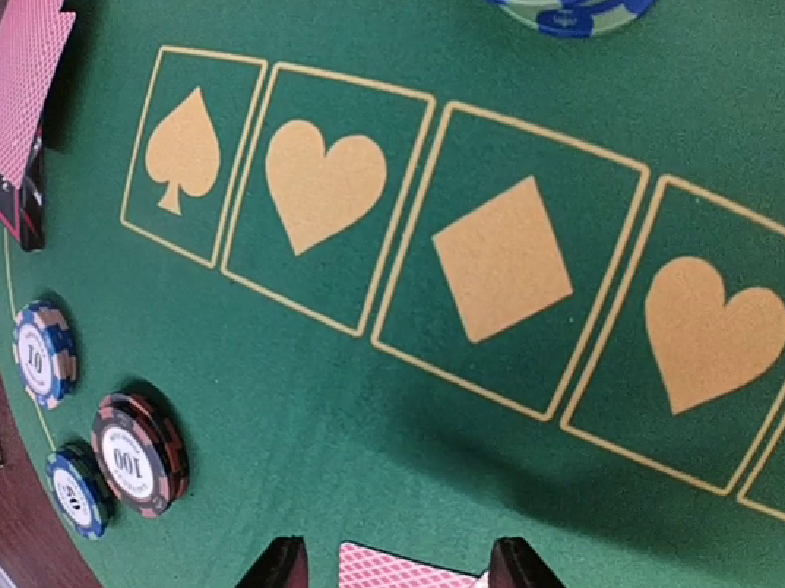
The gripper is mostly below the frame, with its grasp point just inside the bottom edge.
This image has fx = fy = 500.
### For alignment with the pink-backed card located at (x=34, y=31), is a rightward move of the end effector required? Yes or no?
No.

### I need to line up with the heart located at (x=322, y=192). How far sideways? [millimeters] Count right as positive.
-17

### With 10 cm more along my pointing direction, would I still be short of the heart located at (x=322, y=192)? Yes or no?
No.

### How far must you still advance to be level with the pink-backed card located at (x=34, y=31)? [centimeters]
10.4

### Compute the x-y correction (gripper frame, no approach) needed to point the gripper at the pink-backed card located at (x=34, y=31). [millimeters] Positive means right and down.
-139, -126

